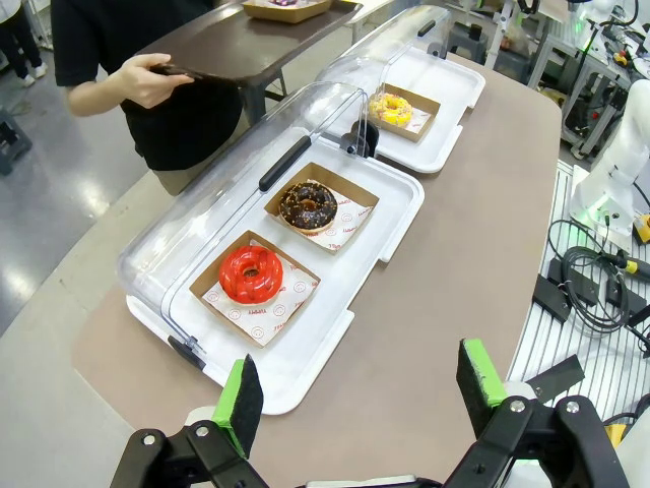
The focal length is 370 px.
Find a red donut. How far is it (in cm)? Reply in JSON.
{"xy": [251, 271], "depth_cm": 51.8}
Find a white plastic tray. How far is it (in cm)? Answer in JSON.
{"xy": [289, 363], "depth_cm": 47.6}
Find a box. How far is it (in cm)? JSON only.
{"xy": [418, 102], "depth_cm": 75.9}
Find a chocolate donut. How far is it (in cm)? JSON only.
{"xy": [308, 205], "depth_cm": 58.4}
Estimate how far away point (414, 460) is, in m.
0.420
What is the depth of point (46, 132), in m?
2.030
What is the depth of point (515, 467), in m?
0.508
